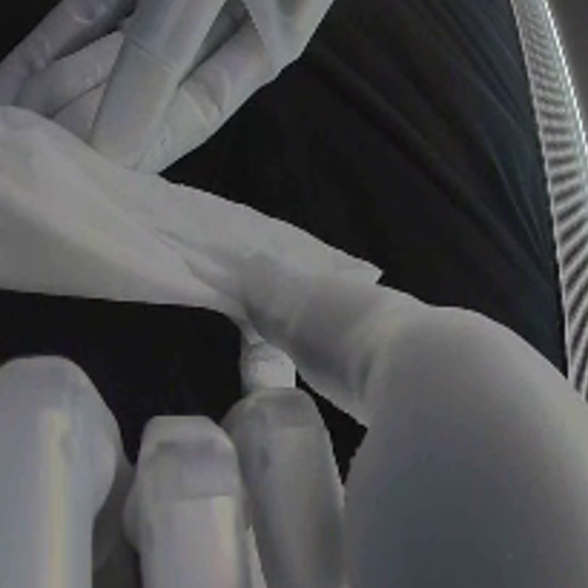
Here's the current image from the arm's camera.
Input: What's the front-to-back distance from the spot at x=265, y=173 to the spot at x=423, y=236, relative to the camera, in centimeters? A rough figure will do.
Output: The additional distance from the camera to the spot at x=423, y=236, beyond the spot at x=265, y=173, is 21 centimetres.
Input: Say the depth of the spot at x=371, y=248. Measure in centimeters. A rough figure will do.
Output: The camera is separated from the spot at x=371, y=248 by 75 centimetres.
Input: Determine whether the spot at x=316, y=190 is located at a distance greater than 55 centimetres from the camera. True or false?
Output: true
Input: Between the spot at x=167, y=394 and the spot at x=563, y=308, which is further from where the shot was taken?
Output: Of the spot at x=563, y=308 and the spot at x=167, y=394, the camera is farther from the spot at x=563, y=308.
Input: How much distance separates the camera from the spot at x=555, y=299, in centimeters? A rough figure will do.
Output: In camera coordinates, the spot at x=555, y=299 has a depth of 126 centimetres.
